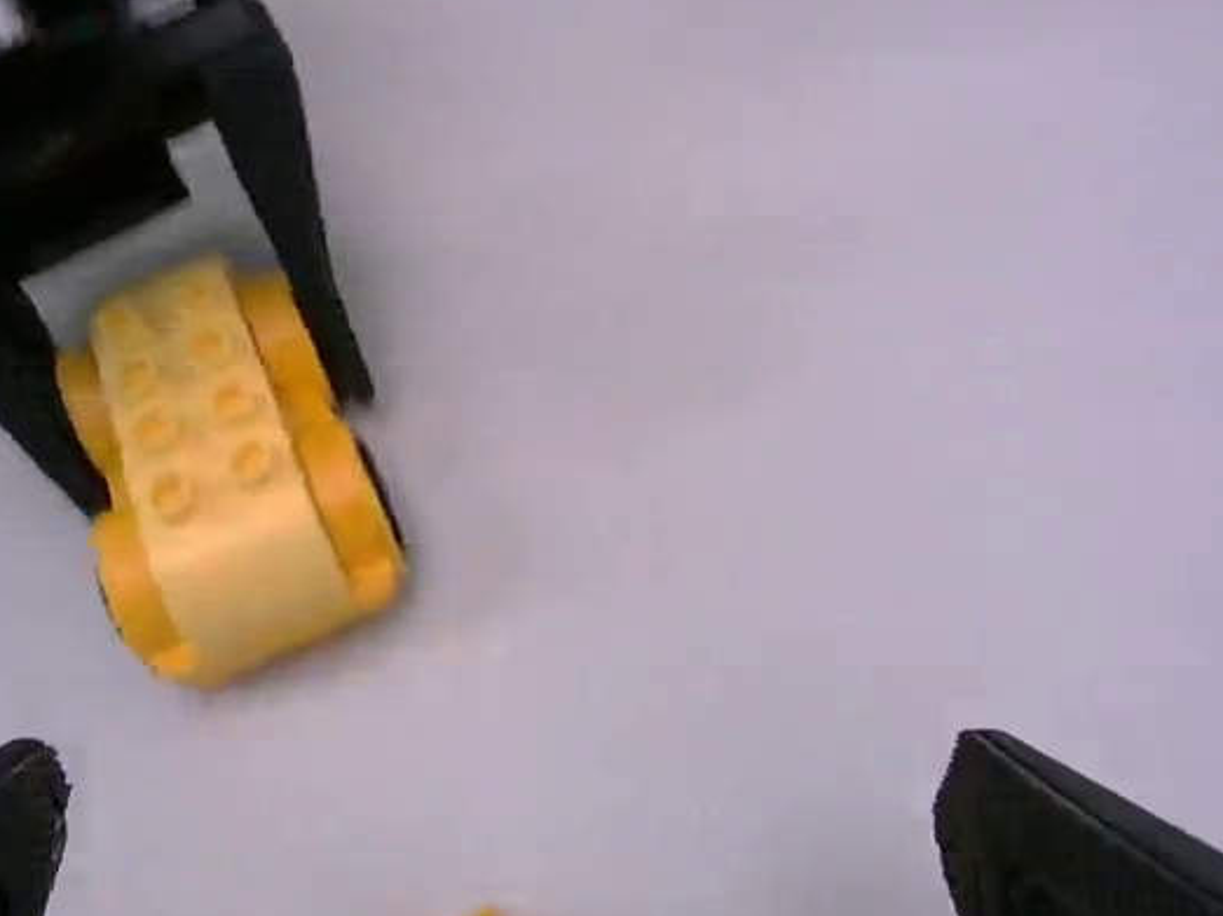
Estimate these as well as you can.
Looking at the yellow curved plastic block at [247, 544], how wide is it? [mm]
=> 51 millimetres
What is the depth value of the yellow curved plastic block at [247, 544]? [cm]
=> 16.9 centimetres
